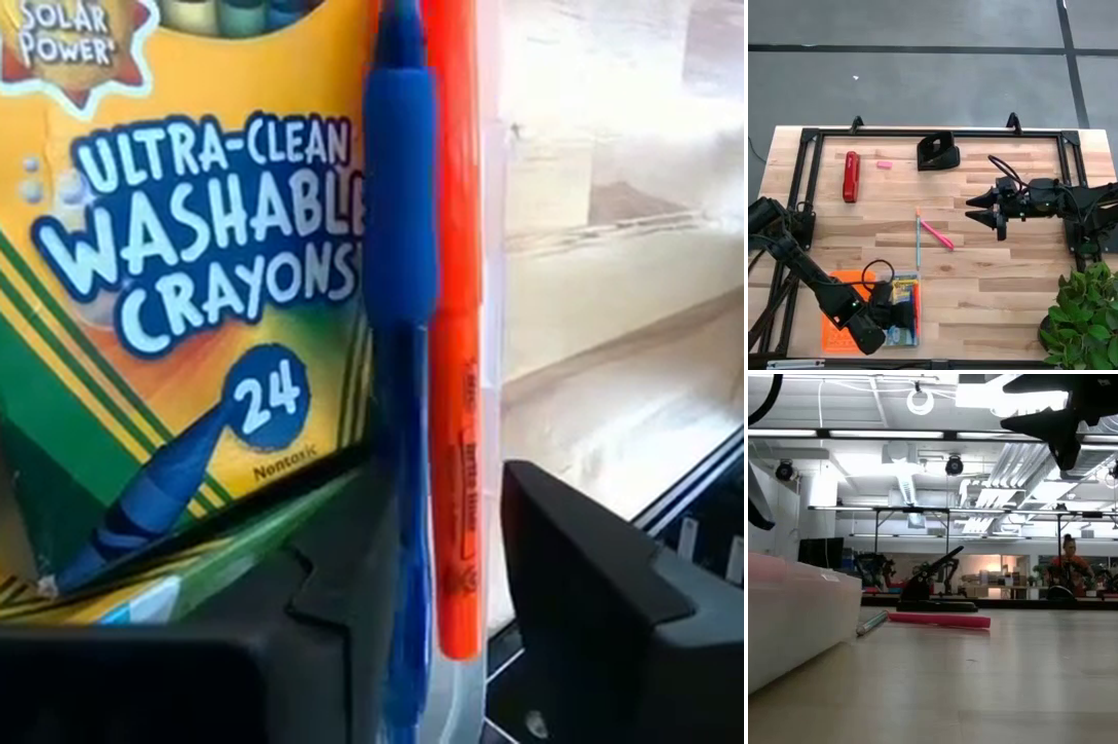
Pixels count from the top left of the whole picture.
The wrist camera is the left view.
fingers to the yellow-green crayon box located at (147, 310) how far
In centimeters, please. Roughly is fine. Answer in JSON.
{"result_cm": 6}
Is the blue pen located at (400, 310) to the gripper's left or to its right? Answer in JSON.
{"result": "left"}
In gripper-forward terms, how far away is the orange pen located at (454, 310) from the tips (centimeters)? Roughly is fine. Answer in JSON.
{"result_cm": 1}
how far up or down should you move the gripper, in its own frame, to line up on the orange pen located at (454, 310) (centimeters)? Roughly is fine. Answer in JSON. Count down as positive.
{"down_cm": -3}
